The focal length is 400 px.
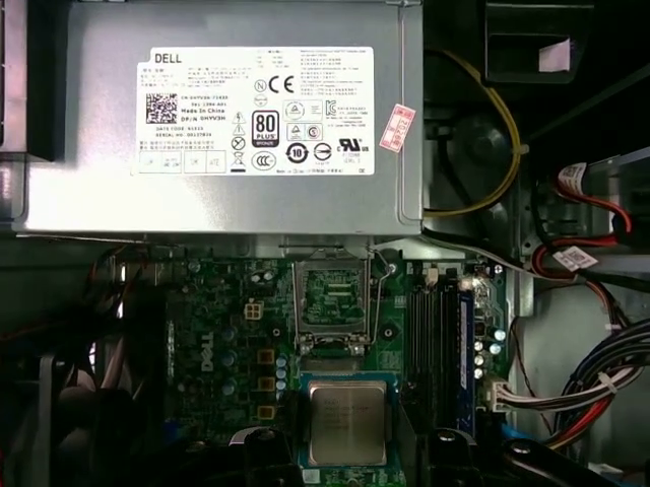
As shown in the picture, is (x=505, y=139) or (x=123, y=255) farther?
(x=505, y=139)

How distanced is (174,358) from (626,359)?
10.71 inches

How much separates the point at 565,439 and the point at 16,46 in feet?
0.980

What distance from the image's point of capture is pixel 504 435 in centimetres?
24.5

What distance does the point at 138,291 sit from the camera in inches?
9.39

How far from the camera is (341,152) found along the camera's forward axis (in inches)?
5.15

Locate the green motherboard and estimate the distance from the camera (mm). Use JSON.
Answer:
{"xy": [218, 345], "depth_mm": 270}

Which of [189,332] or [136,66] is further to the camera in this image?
[189,332]

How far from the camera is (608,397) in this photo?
215 millimetres

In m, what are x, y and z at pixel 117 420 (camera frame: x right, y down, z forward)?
(-0.089, 0.074, 0.172)

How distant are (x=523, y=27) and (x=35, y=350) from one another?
0.197 metres

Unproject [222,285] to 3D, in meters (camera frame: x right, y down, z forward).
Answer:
(-0.068, 0.025, 0.271)

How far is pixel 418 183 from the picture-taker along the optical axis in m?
0.131

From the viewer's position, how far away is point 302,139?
0.131m

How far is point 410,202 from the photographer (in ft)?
0.429

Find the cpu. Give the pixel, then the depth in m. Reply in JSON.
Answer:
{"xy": [347, 420], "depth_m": 0.151}

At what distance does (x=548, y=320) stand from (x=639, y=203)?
3.97 inches

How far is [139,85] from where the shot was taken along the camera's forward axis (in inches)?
5.14

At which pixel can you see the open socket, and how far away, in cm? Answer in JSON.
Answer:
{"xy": [331, 302], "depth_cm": 27.1}

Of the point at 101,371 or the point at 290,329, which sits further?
the point at 290,329
